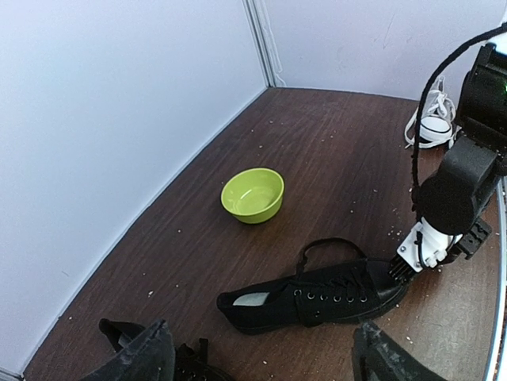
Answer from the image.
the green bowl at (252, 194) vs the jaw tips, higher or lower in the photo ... Higher.
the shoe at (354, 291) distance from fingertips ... 10 inches.
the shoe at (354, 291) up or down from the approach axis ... You'd move down.
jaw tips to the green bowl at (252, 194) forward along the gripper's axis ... 16 inches.
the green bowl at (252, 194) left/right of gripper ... Left.
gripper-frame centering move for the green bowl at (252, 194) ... Left by 1 inch, then down by 5 inches.
